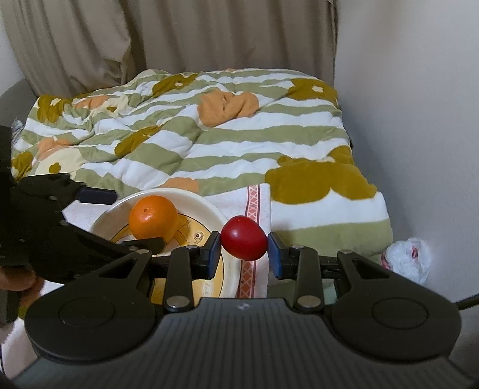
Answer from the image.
- Is the red fruit at (244, 238) too wide for fingers limited to a 2 cm opening?
- Yep
- For the crumpled white bag at (409, 259) to end up at the white cloth at (254, 206), does it shift right or left?
- Left
- Getting the crumpled white bag at (409, 259) to the red fruit at (244, 238) means moving it which way on screen, right or left?
- Left
- i need to know: does the white cloth at (254, 206) go farther from the camera or closer to the camera when it's moved to the red fruit at (244, 238)?
- Closer
- Which way, closer to the camera or farther from it, must the crumpled white bag at (409, 259) be carried to arrive at the white cloth at (254, 206)?
- Closer
